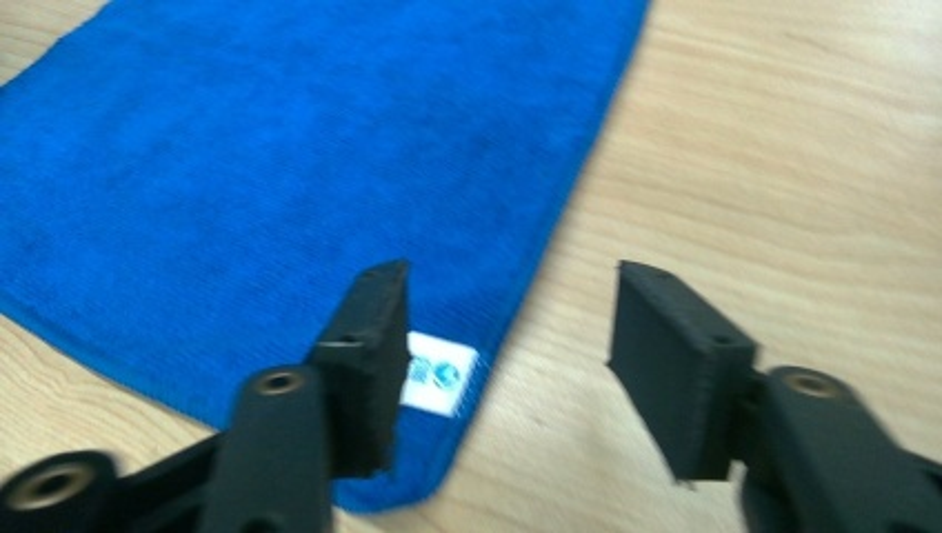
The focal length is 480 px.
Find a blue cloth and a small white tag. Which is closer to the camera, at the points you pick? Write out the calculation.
Blue cloth: at (261, 145), depth ≈ 21.0 cm
Small white tag: at (443, 358), depth ≈ 15.5 cm
Comparison: 15.5 < 21.0
Answer: small white tag
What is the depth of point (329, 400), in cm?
7.1
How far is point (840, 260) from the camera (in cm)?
15.4
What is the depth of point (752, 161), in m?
0.176
